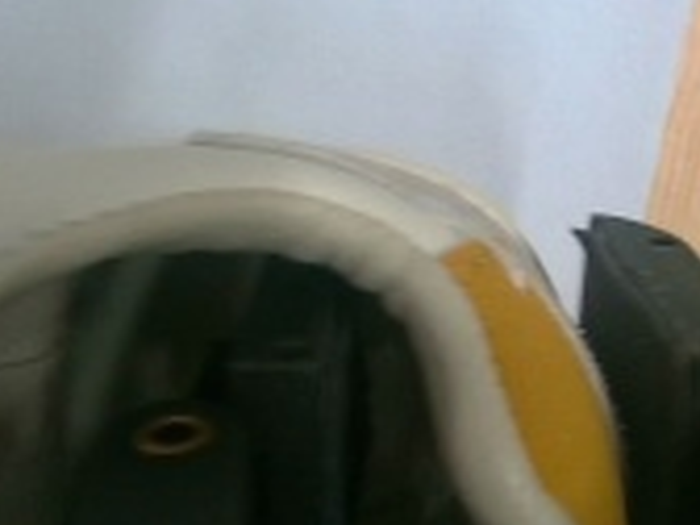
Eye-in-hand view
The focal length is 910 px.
Q: So how far away from us is the surface at (614,156) in this picture?
A: around 12.8 centimeters
Q: Looking at this photo, what's the depth of the surface at (110,493)?
A: around 6.6 centimeters
Q: Tell me the distance from the viewpoint to the surface at (260,406).
A: around 7.3 centimeters
